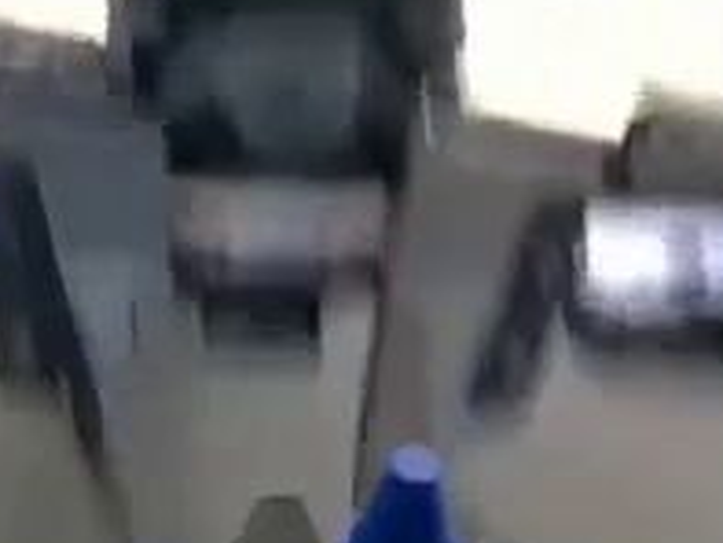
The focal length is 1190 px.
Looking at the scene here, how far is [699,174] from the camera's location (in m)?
0.20

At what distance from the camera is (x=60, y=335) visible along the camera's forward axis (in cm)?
18.7

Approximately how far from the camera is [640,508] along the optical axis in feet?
1.38

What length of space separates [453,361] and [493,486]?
240mm

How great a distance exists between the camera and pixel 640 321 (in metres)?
0.20

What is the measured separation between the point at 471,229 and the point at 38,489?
208mm

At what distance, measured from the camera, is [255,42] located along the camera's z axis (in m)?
0.19

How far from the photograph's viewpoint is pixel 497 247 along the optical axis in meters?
0.18

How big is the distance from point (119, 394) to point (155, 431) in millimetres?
12

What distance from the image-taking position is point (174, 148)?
0.19 metres

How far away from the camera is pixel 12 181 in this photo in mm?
185

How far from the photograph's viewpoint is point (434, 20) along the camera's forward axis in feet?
0.67

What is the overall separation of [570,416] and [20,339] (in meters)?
0.29

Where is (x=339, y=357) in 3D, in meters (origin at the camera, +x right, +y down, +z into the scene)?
(-0.009, 0.033, 0.449)

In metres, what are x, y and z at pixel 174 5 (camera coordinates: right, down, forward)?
(-0.030, -0.042, 0.190)

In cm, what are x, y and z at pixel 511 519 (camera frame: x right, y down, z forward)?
(4.9, 8.3, 39.9)

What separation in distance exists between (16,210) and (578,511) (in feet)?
0.90
